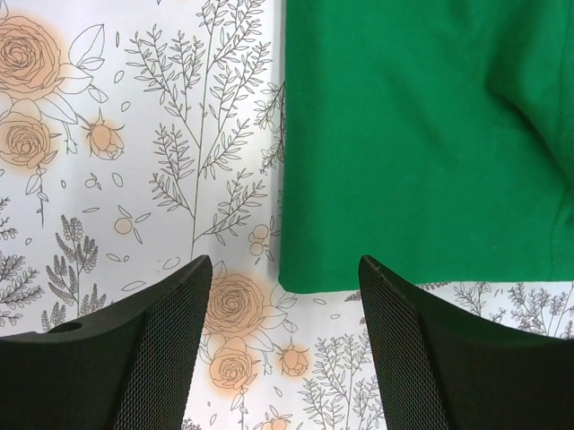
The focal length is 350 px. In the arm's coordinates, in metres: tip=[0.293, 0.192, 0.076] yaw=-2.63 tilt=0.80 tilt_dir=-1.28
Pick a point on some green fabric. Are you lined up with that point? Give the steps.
Green fabric: at (429, 151)
Spot straight below the gripper: (261, 241)
Error right in the picture ≈ 0.102 m
Error up in the picture ≈ 0.054 m
Picture right, in the arm's axes = (cos(yaw), sin(yaw)) = (cos(-2.63), sin(-2.63)) = (-0.872, -0.490)
Picture up, in the arm's axes = (-sin(yaw), cos(yaw)) = (0.490, -0.872)
Move = error right · picture right + error up · picture up = 0.102 · (-0.872, -0.490) + 0.054 · (0.490, -0.872) = (-0.062, -0.097) m
New position = tip + move = (0.293, 0.192) + (-0.062, -0.097) = (0.231, 0.095) m
Length of the move = √((-0.062)² + (-0.097)²) = 0.115 m
Lined up (within 0.02 m)? 0.115 ≥ 0.02, so no
